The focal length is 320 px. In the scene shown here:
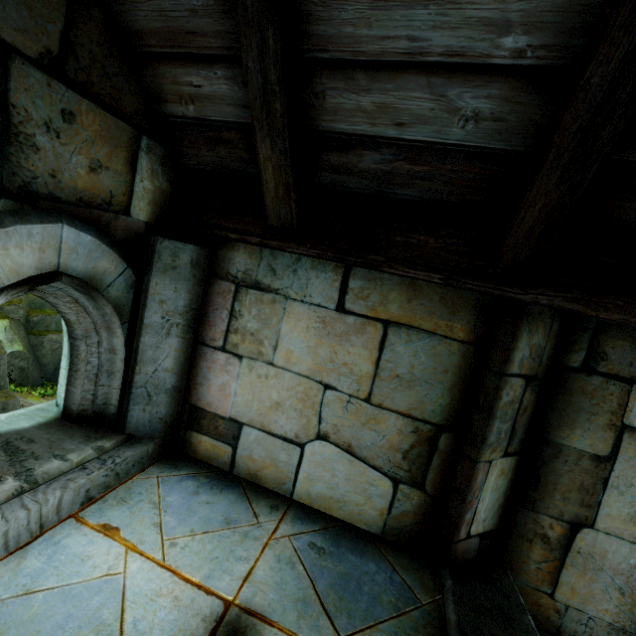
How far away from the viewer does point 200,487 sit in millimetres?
1896

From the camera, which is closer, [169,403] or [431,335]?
[431,335]

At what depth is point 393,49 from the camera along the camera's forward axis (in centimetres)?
120

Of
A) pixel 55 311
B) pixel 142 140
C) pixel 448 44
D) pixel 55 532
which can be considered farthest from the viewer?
pixel 55 311

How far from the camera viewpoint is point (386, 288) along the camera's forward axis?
1768 millimetres

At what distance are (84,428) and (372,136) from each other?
2260 mm

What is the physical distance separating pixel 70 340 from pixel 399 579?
221 cm

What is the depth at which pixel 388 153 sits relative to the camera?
1487 millimetres

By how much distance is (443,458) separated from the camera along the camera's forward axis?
67.9 inches

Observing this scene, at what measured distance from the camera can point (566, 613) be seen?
1.82 meters

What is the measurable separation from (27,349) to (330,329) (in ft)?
94.8

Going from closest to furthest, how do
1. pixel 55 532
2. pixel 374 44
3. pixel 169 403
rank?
pixel 374 44
pixel 55 532
pixel 169 403

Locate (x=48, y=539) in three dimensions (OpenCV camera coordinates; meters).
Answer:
(-1.17, 0.96, 1.38)

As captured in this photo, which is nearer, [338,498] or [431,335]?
[431,335]

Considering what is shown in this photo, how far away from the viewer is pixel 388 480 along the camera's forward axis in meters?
1.81

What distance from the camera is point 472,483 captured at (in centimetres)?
164

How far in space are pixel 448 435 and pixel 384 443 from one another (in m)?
0.35

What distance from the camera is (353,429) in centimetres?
185

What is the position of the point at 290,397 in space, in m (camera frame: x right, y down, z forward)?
(-0.17, 0.49, 1.95)

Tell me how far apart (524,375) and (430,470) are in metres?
0.71

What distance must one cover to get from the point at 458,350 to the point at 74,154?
82.2 inches

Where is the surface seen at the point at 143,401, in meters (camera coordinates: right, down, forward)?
(-1.07, 0.52, 1.96)

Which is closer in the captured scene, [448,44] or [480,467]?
[448,44]
